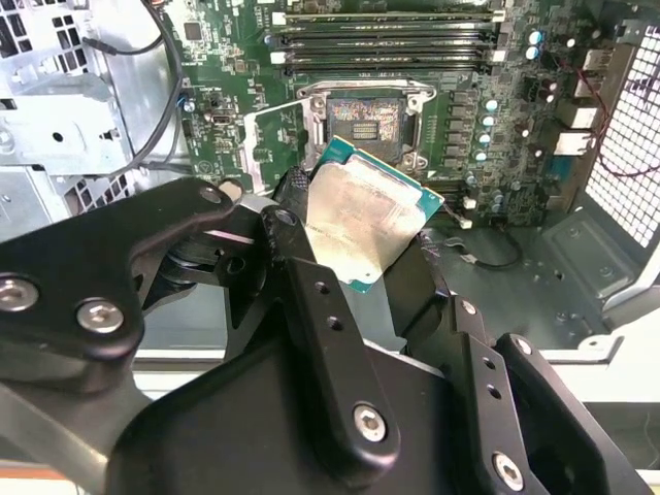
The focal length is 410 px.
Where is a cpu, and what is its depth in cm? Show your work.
Location: (363, 216)
Opposite edges: (308, 189), (406, 247)
Size in the image = √((406 - 308)² + (247 - 189)²) = 114 px
True size ≈ 4.1 cm
Distance = focal length × true size / size in the image = 410 × 4.1 / 114 = 14.7 cm
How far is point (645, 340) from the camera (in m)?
0.239
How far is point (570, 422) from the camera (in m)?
0.089
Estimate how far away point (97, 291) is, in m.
0.064
